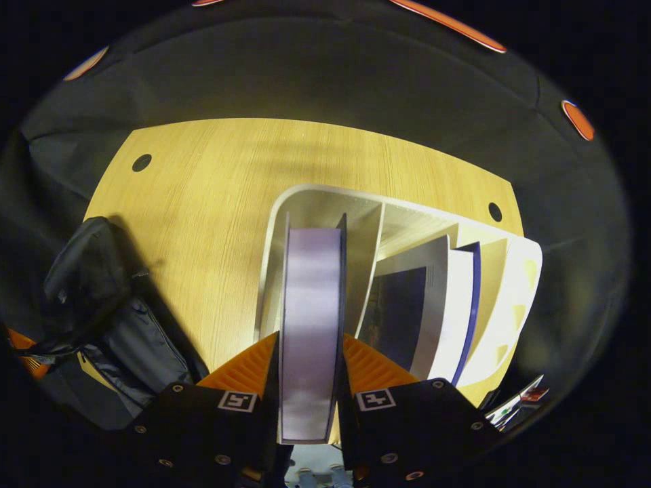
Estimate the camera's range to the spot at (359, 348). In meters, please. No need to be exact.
about 0.12 m

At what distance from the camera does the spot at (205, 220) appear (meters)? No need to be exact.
about 0.33 m

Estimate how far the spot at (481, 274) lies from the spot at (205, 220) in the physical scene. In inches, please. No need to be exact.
about 15 in

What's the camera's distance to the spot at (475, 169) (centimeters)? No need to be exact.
about 44 cm

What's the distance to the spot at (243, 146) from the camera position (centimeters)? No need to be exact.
about 37 cm

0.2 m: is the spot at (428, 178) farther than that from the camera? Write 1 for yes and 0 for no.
1

